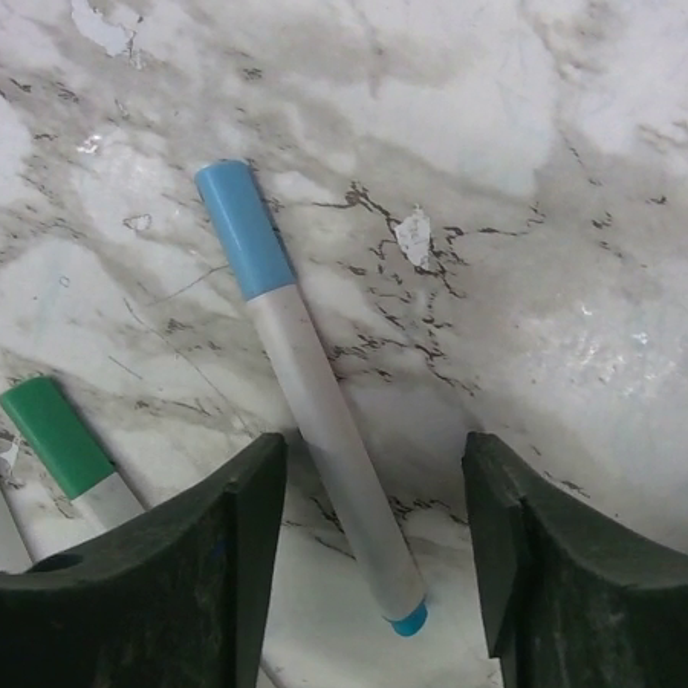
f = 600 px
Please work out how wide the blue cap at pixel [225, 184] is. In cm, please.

I'd estimate 1.2 centimetres.

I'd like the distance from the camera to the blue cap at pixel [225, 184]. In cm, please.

It's 13.4 centimetres away.

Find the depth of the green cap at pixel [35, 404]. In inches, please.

It's roughly 5.7 inches from the lens.

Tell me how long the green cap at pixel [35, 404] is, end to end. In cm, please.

I'd put the green cap at pixel [35, 404] at 3.0 centimetres.

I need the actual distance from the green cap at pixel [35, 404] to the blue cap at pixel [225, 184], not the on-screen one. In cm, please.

They're about 7.1 centimetres apart.

